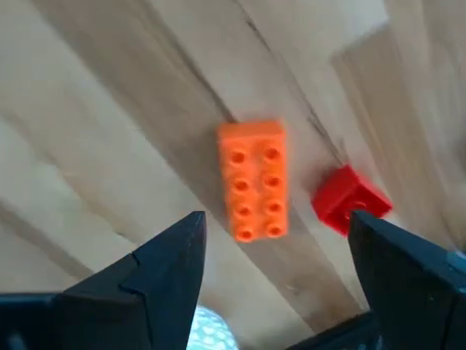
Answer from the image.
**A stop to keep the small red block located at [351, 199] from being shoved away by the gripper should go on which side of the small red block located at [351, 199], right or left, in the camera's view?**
Right

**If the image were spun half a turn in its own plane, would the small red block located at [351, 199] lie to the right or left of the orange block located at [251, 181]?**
Left

